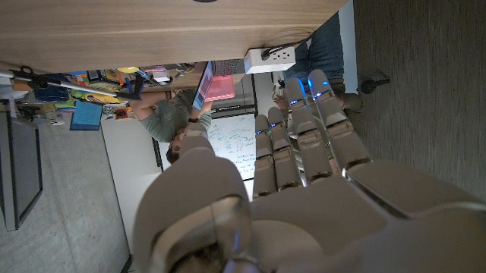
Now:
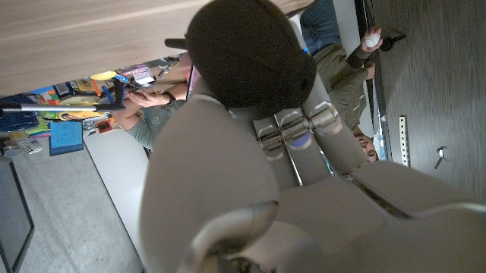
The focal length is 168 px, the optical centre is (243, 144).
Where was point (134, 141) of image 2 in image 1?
[145, 132]
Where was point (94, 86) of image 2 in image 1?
[119, 76]
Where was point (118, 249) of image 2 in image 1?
[110, 231]
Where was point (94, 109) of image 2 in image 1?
[115, 95]
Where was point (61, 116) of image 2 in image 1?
[87, 97]
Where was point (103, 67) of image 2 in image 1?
[128, 63]
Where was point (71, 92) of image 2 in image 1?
[100, 78]
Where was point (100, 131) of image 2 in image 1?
[117, 117]
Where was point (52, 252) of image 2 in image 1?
[52, 218]
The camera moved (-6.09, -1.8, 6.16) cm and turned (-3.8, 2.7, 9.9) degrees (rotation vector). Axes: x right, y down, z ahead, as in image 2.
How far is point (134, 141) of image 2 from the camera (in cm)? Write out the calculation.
Same point in image 1: (145, 132)
Lens distortion: small
Without the rotation = (145, 132) rotated by (3.8, -2.7, -9.9) degrees = (132, 139)
Shift in x = 132 - 134 = -2 px, too small to triangulate
Depth ≈ 203.4 cm
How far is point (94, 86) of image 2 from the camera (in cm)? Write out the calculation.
Same point in image 1: (119, 76)
Lens distortion: small, but non-square pixels can throw off triangulation
Depth ≈ 56.2 cm
